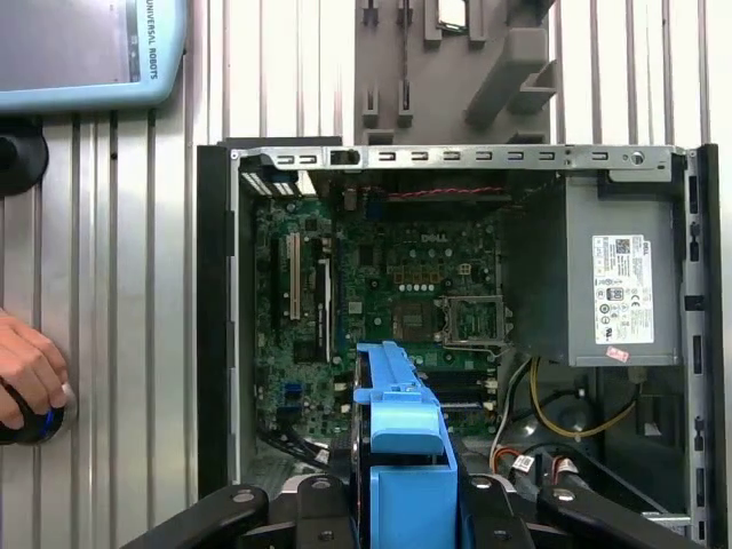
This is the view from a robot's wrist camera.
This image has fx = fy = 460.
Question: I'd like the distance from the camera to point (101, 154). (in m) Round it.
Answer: Around 0.48 metres.

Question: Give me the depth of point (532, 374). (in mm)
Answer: Around 440 millimetres.

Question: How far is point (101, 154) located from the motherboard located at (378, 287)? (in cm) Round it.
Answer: Around 33 centimetres.

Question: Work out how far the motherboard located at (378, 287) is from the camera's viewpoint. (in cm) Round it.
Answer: Around 46 centimetres.

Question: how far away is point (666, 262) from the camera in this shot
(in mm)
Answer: Around 322 millimetres.

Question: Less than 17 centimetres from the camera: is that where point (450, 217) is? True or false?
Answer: False.

